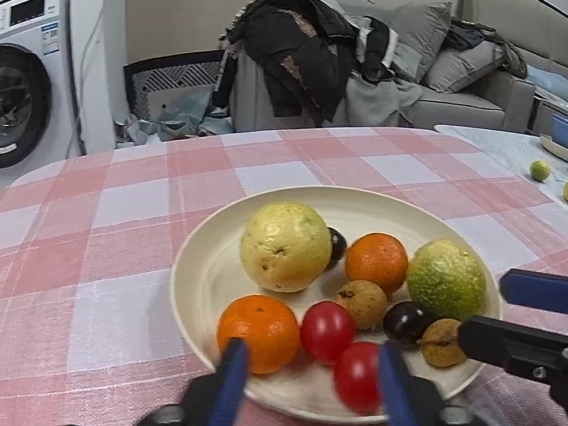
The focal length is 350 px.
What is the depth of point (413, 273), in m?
0.19
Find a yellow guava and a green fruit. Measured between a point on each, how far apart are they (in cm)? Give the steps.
Yellow guava: pixel (285, 247), depth ~ 18.3 cm
Green fruit: pixel (445, 278), depth ~ 17.6 cm
Offset in the image plane ~ 8.6 cm
Depth offset = 18.3 - 17.6 = 0.7 cm
Distance = sqrt(offset in the image plane**2 + depth offset**2) = sqrt(8.6**2 + 0.7**2) = 8.6 cm
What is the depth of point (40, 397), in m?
0.14
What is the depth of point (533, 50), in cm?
193.2
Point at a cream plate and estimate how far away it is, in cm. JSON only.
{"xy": [208, 253], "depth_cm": 22.5}
